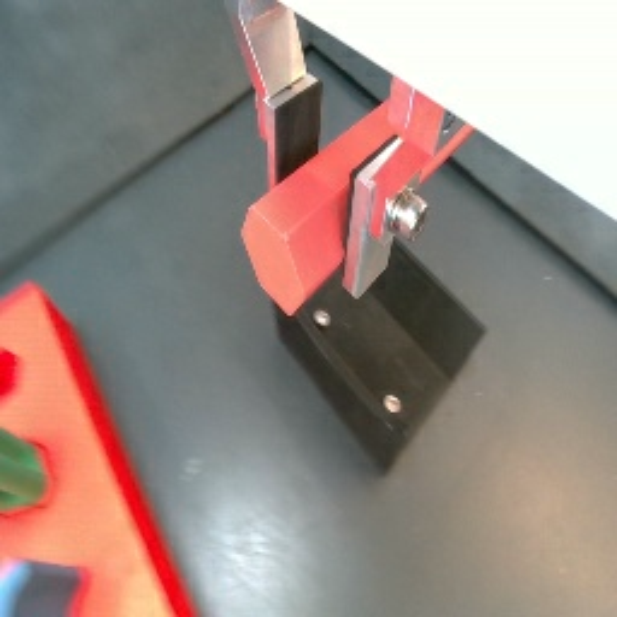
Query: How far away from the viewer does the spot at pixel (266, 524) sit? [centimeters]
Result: Roughly 26.2 centimeters.
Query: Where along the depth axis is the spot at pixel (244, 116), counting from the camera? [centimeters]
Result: It's about 42.8 centimeters away.
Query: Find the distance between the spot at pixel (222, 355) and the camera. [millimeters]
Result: Close to 313 millimeters.
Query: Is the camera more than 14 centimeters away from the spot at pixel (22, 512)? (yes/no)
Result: Yes.
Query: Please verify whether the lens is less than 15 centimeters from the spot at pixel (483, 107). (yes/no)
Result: Yes.
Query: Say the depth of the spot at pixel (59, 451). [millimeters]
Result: 236 millimeters or so.
